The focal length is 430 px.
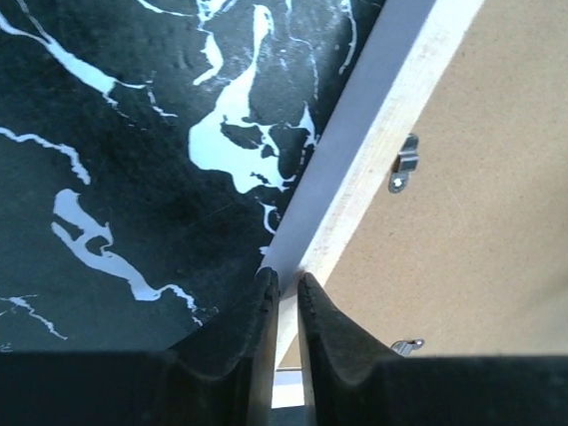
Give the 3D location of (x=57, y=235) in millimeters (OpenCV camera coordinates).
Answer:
(-67, 7, 127)

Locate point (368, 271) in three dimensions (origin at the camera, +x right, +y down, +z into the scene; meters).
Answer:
(0.035, 0.024, 0.177)

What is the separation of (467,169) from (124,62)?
0.126 metres

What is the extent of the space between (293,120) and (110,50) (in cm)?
5.6

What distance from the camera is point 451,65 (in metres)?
0.136

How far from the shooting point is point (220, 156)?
0.134m

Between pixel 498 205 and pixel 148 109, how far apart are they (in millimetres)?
148

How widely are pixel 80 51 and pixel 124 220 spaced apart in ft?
0.164

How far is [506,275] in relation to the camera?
221 mm

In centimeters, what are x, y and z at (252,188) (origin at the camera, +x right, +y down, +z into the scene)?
(-1.1, -0.8, 14.5)

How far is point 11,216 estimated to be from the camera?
0.391 feet

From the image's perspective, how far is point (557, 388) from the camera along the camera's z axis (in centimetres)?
3.1

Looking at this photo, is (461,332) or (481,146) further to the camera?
(461,332)

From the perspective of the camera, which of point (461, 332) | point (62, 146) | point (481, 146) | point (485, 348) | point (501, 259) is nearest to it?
point (62, 146)

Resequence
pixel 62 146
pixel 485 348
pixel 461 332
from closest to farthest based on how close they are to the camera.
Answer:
pixel 62 146 < pixel 461 332 < pixel 485 348

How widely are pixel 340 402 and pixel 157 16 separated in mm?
99

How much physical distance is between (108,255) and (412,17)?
0.115 meters

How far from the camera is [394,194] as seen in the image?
158mm

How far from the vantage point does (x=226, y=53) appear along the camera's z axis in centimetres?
11.8

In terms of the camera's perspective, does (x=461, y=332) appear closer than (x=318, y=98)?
No

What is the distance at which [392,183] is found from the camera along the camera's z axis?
15.3 cm

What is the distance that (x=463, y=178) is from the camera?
168 mm
